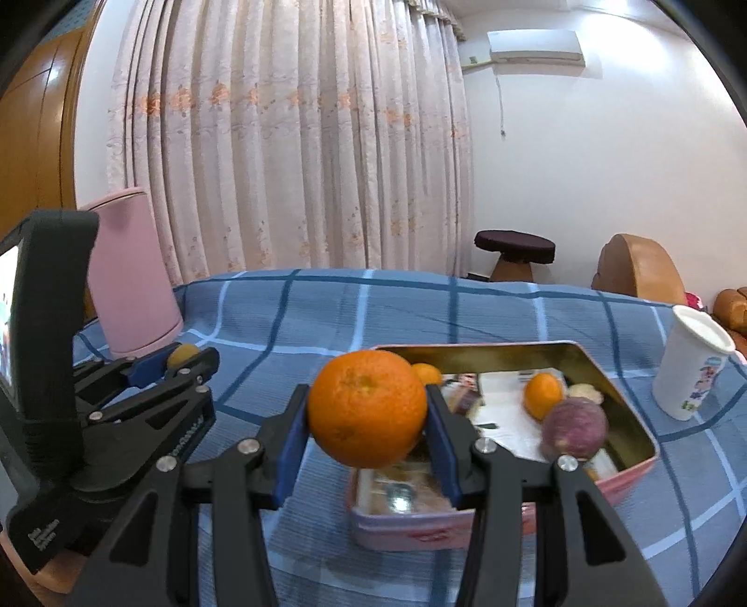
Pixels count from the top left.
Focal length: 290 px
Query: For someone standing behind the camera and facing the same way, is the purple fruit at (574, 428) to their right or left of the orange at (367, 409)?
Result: Right.
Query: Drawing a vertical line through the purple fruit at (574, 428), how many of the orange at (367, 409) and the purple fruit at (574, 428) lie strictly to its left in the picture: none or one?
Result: One.
